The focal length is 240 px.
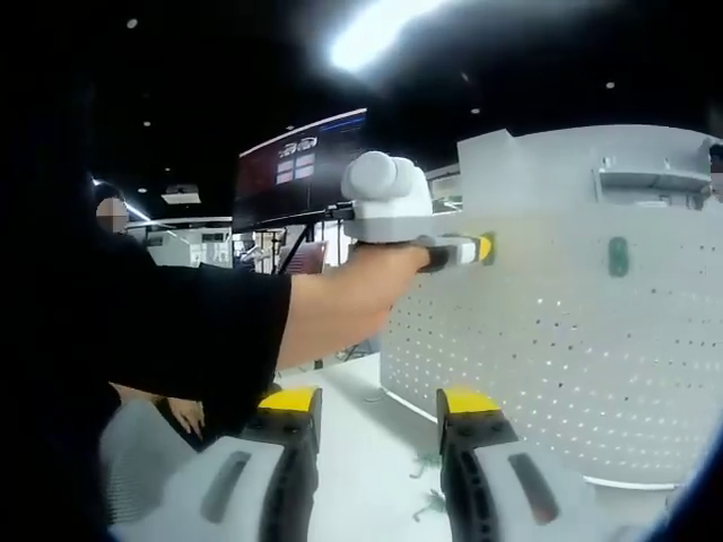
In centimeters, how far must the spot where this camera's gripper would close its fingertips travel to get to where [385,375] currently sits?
40.7

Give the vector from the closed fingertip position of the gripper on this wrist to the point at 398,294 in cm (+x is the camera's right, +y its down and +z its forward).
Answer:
(0.7, -4.2, 6.9)

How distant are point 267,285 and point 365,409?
0.39 m

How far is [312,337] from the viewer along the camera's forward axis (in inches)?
6.65

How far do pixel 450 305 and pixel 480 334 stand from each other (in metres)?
0.07

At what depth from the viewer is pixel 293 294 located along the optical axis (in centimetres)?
16.6

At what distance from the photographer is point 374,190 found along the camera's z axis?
6.85 inches

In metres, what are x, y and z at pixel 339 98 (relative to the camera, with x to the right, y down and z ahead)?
(-0.411, -1.999, 2.105)

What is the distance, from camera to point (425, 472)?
10.25 inches

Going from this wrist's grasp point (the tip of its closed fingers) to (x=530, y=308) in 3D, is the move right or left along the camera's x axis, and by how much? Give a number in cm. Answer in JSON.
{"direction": "right", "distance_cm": 18.2}

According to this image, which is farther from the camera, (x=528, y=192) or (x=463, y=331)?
(x=528, y=192)

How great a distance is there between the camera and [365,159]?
6.77 inches

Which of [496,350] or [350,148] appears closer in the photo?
[496,350]

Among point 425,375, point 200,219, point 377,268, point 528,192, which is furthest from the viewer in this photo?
point 200,219

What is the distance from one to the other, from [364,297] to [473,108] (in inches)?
110.99

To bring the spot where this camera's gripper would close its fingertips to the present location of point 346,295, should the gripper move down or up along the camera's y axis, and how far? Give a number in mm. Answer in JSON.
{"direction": "up", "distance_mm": 42}

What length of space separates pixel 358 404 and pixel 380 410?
0.163 ft

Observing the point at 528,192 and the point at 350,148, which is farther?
the point at 528,192

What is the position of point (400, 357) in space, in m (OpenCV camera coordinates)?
(0.049, 0.160, 0.459)

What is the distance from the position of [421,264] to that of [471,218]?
6.41 inches

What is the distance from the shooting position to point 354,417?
1.360 feet

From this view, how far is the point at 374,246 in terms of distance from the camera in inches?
7.75

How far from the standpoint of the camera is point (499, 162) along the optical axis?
2368 mm

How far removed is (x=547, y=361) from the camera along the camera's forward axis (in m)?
0.23

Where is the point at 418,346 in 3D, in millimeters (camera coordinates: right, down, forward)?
(77, 125, 417)

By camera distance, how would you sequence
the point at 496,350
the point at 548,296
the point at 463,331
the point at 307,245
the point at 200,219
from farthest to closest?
the point at 200,219
the point at 307,245
the point at 463,331
the point at 496,350
the point at 548,296

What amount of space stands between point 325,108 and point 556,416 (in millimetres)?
3112
